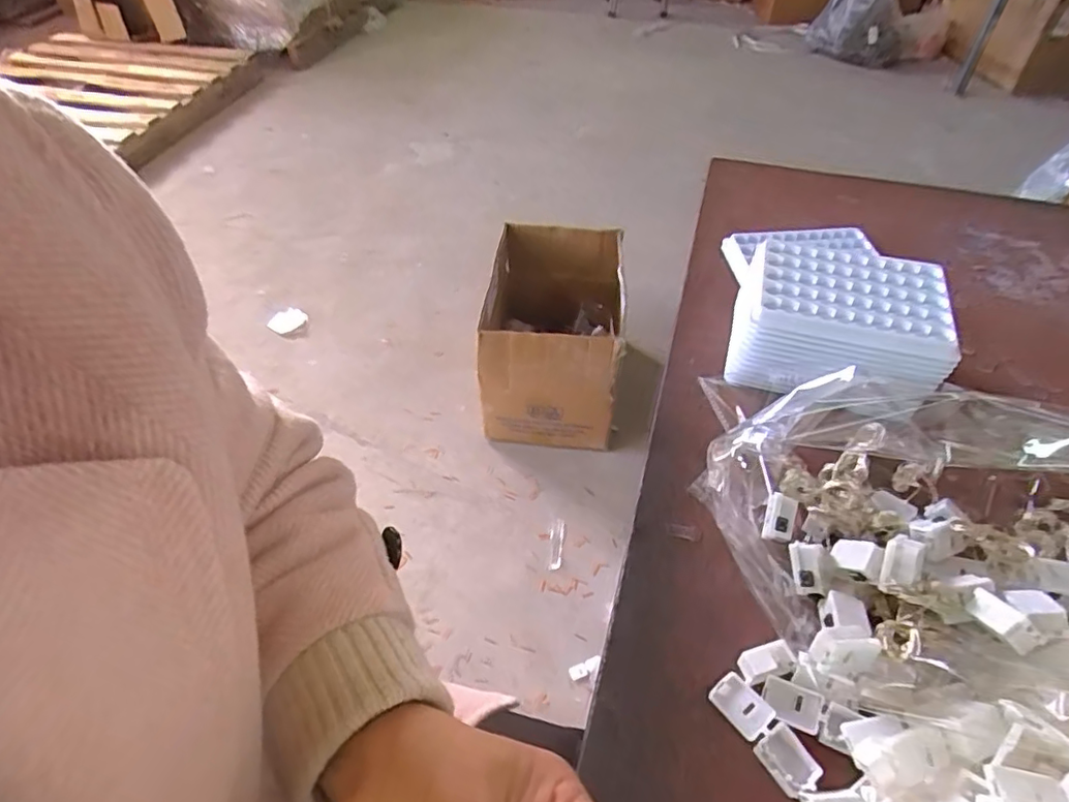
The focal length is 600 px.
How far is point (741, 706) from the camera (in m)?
0.297
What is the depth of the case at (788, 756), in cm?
28.4
